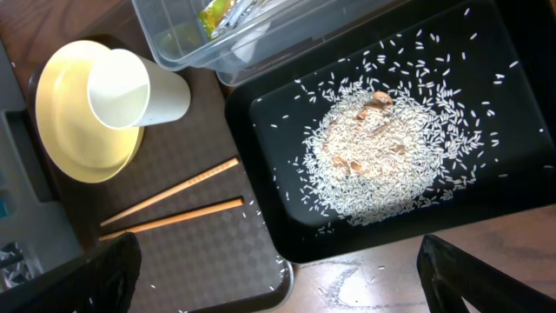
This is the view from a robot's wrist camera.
Please find the distance between the black tray at (514, 25) and the gripper's fingertips. Use cm.
28.1
Is the thin wooden chopstick at (230, 163) on the left or right of the gripper as seen in the photo?
left
What's the remaining forward stroke to the thin wooden chopstick at (230, 163)? Use cm.
22.3
